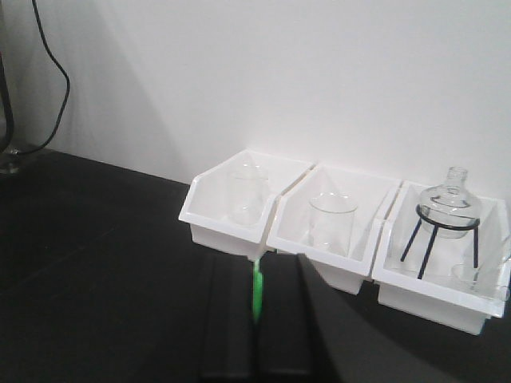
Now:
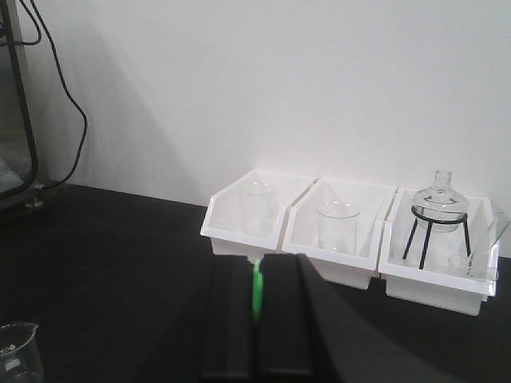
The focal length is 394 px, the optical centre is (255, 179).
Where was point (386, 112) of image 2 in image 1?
[396, 96]
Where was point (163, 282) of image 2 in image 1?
[132, 270]
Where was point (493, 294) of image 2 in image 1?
[499, 315]
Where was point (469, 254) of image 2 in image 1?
[476, 266]
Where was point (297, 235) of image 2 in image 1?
[285, 229]
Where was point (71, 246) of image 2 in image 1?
[39, 220]
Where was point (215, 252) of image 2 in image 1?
[194, 240]
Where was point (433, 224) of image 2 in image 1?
[440, 229]
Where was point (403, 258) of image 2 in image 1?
[401, 261]
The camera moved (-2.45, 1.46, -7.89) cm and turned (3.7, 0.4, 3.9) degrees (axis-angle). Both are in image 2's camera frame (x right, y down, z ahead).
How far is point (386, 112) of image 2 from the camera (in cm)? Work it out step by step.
Match in image 1: (396, 96)
Lens distortion: small
Corrected for the turn = (396, 96) rotated by (-3.7, -0.4, -3.9) degrees = (386, 113)
Parallax in y = 113 - 112 = 1 px, too small to triangulate
Estimated depth ≈ 75.4 cm
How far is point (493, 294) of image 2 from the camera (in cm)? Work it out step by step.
Match in image 1: (499, 315)
Lens distortion: small
Corrected for the turn = (499, 315) rotated by (-3.7, -0.4, -3.9) degrees = (511, 326)
Parallax in y = 326 - 294 = 32 px
Pixels from centre = 326 - 179 = 147 px
Depth = (focal length · move down - pixels from centre · move ahead) / parallax = (394 · 1.46 - 147 · (-7.89)) / 32 = (575.24 - (-1159.83)) / 32 = 1735.07 / 32 = 54.2 cm
